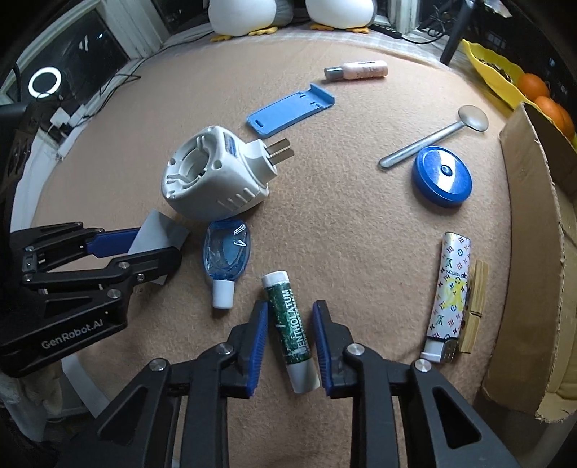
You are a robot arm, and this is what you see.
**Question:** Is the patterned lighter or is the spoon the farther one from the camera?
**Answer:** spoon

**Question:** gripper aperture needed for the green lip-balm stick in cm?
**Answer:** 1.3

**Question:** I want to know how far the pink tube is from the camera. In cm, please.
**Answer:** 16.6

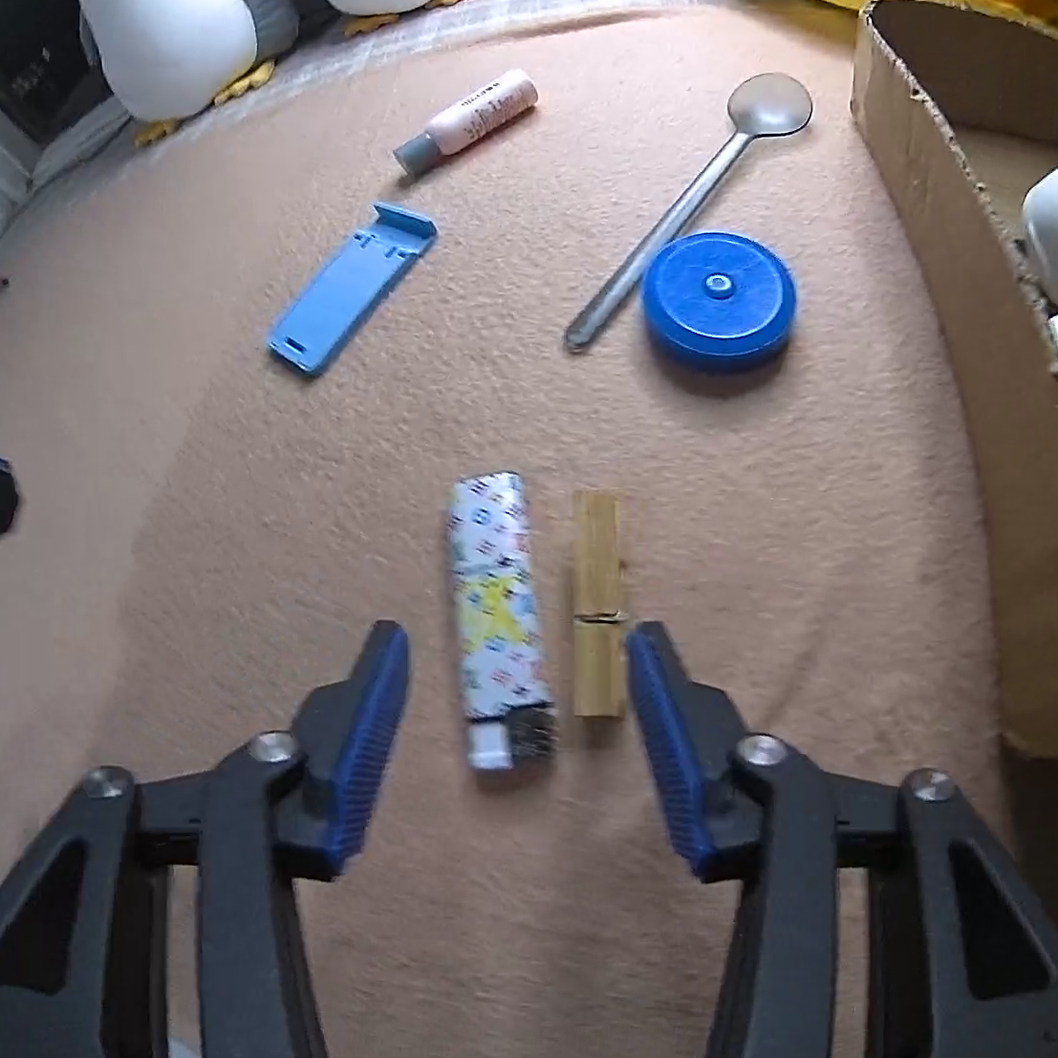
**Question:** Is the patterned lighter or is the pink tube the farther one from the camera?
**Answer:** pink tube

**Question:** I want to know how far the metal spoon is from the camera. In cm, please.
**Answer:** 19.0

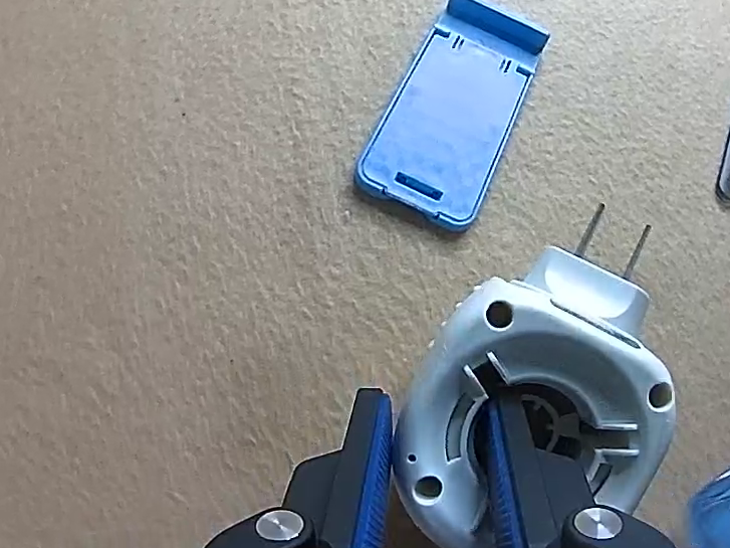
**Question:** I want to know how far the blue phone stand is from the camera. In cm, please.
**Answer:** 18.0

